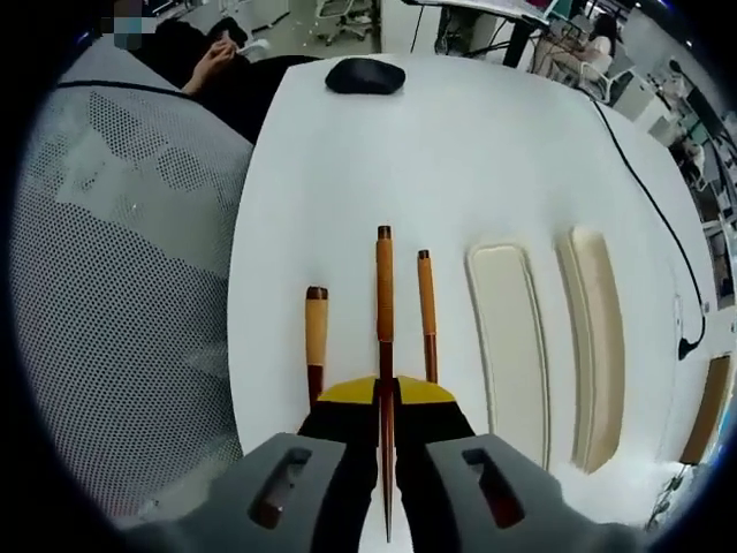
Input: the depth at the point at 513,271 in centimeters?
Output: That's 17.8 centimeters.
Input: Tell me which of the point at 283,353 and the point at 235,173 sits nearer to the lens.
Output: The point at 283,353, I think.
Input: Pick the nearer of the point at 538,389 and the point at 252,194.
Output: That's the point at 538,389.
